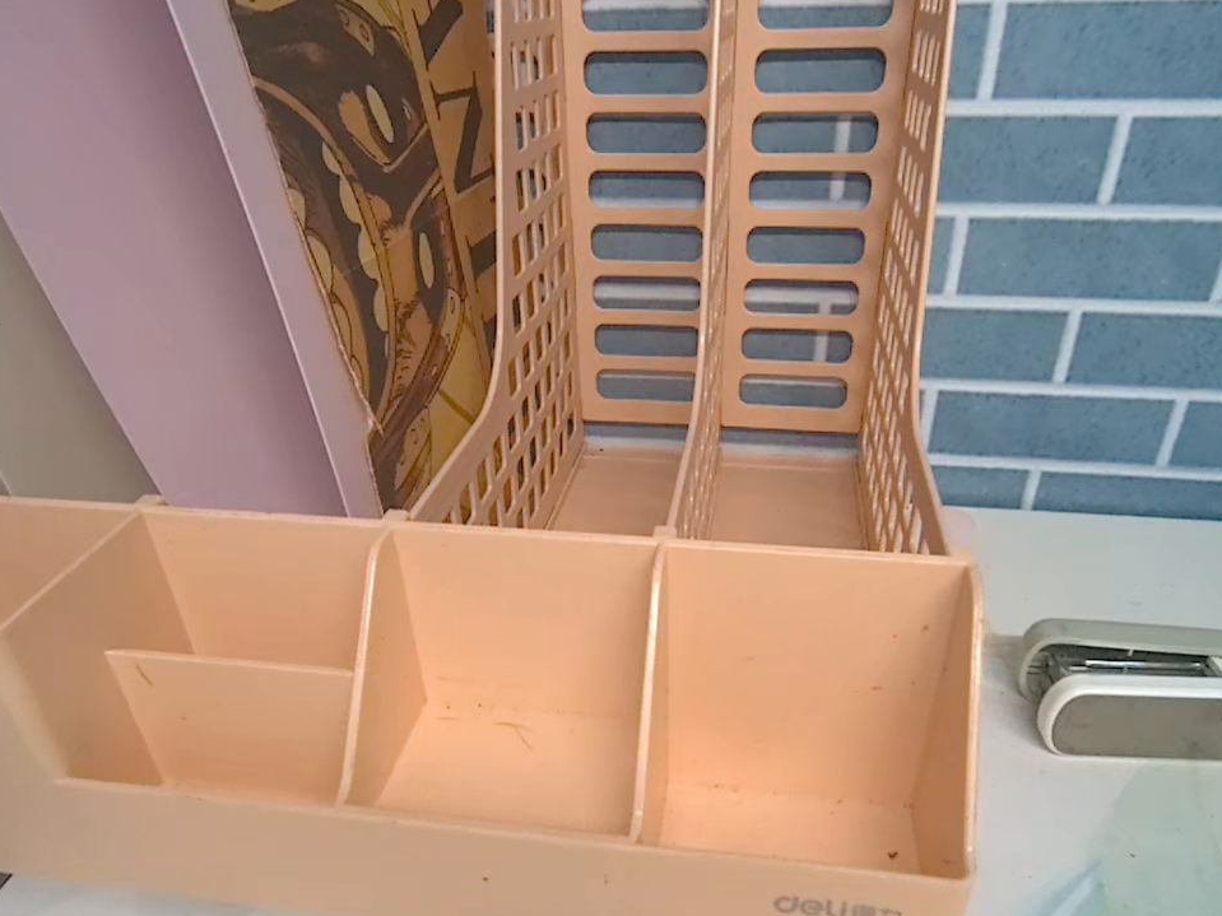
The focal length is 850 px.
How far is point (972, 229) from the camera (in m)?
0.41
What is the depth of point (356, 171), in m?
0.27
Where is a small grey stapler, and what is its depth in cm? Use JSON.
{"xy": [1137, 689], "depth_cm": 29.3}
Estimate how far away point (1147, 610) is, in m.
0.39
